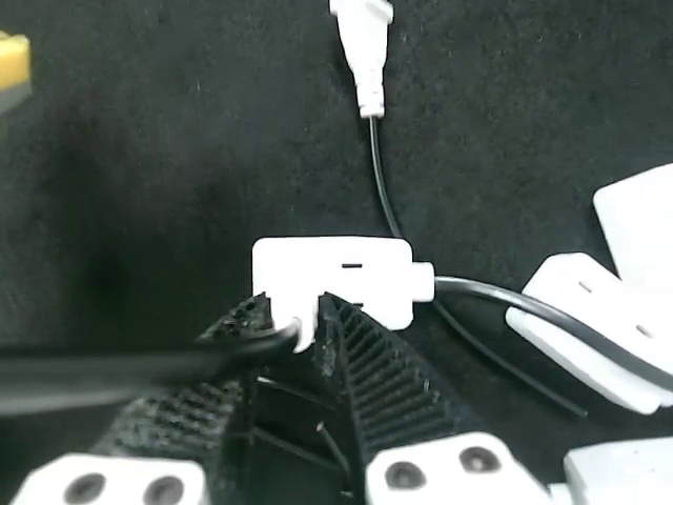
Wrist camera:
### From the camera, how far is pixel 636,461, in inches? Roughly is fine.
~6 inches

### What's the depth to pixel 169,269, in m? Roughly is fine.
~0.17 meters

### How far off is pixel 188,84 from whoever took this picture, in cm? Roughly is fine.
~17 centimeters

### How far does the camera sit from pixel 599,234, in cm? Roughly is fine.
~16 centimeters

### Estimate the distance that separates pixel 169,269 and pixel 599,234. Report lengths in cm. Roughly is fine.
~15 centimeters

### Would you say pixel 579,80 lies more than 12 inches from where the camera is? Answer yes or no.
no

